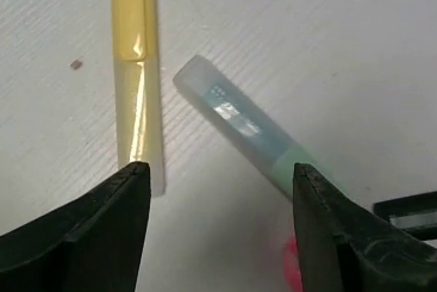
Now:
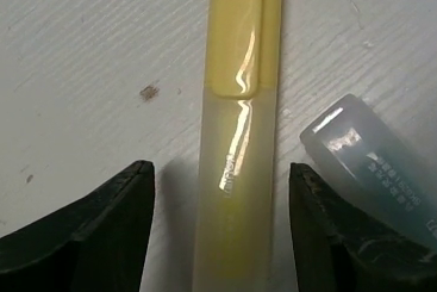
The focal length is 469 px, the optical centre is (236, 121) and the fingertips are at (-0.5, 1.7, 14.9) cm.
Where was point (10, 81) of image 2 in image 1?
out of view
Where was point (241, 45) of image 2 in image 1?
[134, 31]
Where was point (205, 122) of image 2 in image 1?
[117, 77]
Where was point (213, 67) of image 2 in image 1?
[119, 44]
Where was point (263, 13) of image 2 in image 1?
[145, 13]
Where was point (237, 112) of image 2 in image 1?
[136, 69]
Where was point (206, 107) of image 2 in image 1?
[116, 69]
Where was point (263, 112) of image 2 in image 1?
[151, 70]
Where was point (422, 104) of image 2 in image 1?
[237, 58]
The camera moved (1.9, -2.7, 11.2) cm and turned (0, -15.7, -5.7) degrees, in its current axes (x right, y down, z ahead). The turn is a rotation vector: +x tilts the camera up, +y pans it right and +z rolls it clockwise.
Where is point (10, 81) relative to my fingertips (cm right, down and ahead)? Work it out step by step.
In image 1: out of view, so can't triangulate
Depth by eye ≈ 17.6 cm
Right of the camera = (x - centre x) * depth / focal length = (10 - 236) * 17.6 / 469 = -8.5 cm
Down from the camera = (y - centre y) * depth / focal length = (81 - 121) * 17.6 / 469 = -1.5 cm
Offset = (right, down, depth) - fingertips = (-8.5, -1.5, 17.6) - (-0.5, 1.7, 14.9) = (-8.0, -3.2, 2.7) cm
Between the fingers? no
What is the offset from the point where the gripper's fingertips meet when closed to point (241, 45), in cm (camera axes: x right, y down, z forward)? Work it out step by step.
In image 1: (134, 31)
Lens distortion: small
Without the rotation = (134, 31) rotated by (0, 15.7, 5.7) degrees = (273, 30)
Shift in x = 273 - 241 = 32 px
Pixels from centre = 273 - 236 = 37 px
Depth = (focal length * move right - pixels from centre * move ahead) / shift = (469 * 1.9 - 37 * 11.2) / 32 = (891.1 - 414.4) / 32 = 476.7 / 32 = 14.9 cm
Right of the camera = (x - centre x) * depth / focal length = (241 - 236) * 14.9 / 469 = 0.2 cm
Down from the camera = (y - centre y) * depth / focal length = (45 - 121) * 14.9 / 469 = -2.4 cm
Offset = (right, down, depth) - fingertips = (0.2, -2.4, 14.9) - (-0.5, 1.7, 14.9) = (0.7, -4.1, 0.0) cm
Between the fingers? no
